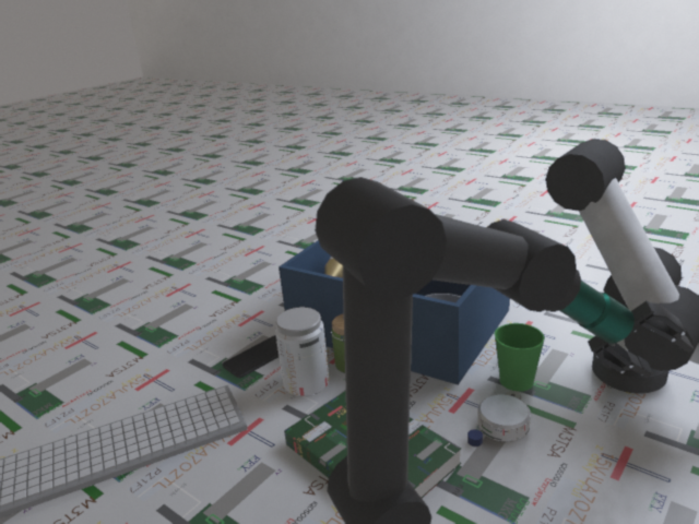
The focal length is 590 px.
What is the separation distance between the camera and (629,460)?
2.984ft

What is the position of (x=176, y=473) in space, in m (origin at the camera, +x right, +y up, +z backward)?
(-0.281, -0.343, -0.956)

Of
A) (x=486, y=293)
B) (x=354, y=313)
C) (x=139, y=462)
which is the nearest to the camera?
(x=354, y=313)

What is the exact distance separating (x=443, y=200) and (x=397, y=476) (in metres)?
1.452

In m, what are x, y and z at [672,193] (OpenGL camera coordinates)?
(1.033, 0.219, -1.888)

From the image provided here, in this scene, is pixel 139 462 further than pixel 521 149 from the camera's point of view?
No

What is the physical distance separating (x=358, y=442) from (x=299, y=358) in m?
0.460

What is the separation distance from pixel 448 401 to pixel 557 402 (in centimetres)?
19.0

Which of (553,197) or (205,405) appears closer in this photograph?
(553,197)

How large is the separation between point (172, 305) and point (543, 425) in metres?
0.920

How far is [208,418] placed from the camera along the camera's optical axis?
104.8 centimetres

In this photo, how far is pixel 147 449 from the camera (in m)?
0.987

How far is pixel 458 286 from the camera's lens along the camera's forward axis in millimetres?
1362

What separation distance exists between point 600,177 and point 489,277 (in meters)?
0.416

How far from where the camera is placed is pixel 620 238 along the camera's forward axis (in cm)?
93.8

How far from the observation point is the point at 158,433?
1019mm

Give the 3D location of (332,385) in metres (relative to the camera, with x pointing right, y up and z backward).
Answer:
(-0.032, -0.238, -1.130)

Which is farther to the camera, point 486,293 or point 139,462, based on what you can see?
point 486,293

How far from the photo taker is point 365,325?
1.809ft

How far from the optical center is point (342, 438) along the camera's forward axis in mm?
955

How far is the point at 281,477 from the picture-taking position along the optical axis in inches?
36.64

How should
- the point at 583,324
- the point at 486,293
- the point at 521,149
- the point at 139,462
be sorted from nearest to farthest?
the point at 583,324, the point at 139,462, the point at 486,293, the point at 521,149

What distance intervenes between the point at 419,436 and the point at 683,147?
1956 mm
